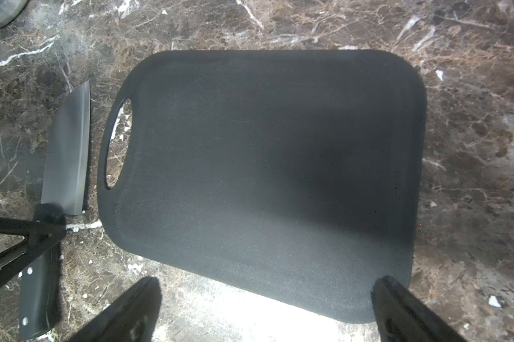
Query: Based on this wrist cam shot, is the knife at pixel 66,151 left of where the TCP is now? Return a boolean.
Result: true
Query: How far past the fingertips, in the pointing direction, is the knife at pixel 66,151 in inches? Number only.
Result: 6.8
